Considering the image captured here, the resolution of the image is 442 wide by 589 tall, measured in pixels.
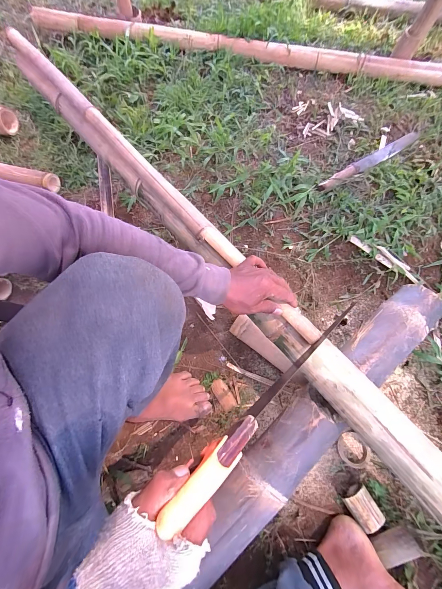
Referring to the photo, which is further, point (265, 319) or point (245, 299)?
point (265, 319)

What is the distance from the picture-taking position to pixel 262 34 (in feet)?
3.456

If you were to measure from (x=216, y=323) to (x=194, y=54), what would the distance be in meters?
1.042

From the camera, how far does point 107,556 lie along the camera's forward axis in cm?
23.5

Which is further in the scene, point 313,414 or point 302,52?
point 302,52

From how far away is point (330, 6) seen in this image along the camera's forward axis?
1274 mm

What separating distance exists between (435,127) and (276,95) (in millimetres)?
589

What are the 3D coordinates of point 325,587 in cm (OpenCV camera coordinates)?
(17.1, 48.1, 43.8)

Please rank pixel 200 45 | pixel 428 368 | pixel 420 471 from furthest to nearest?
pixel 200 45 > pixel 428 368 > pixel 420 471

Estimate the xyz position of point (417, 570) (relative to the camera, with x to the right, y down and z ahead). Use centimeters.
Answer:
(37.4, 52.5, 50.8)

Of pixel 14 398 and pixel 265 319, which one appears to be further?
pixel 265 319

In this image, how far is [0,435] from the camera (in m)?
0.237

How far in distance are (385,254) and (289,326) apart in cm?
47.7

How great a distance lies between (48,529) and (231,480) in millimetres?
278

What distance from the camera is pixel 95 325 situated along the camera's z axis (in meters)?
0.239

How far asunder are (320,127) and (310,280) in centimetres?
61.0

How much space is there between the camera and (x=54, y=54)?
1012 mm

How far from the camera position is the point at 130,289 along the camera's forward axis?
0.813ft

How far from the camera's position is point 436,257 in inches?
30.36

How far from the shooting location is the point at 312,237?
2.502ft

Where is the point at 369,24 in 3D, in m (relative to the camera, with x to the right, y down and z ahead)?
(0.699, -1.273, 1.260)

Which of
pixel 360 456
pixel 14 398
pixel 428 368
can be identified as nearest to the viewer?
pixel 14 398

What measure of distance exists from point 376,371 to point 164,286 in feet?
1.419
